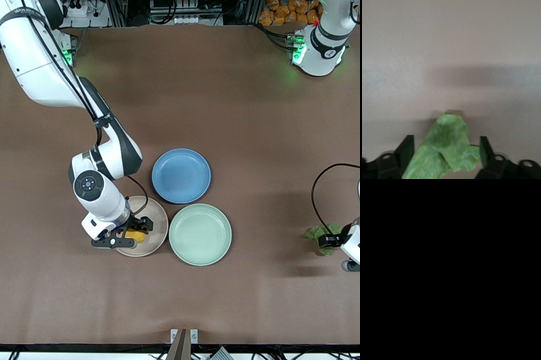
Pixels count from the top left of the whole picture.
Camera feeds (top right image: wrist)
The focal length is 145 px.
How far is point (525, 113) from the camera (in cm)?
20.3
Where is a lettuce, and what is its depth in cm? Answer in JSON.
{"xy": [447, 145], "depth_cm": 18.1}
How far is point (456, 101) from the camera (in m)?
0.19
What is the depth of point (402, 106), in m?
0.19
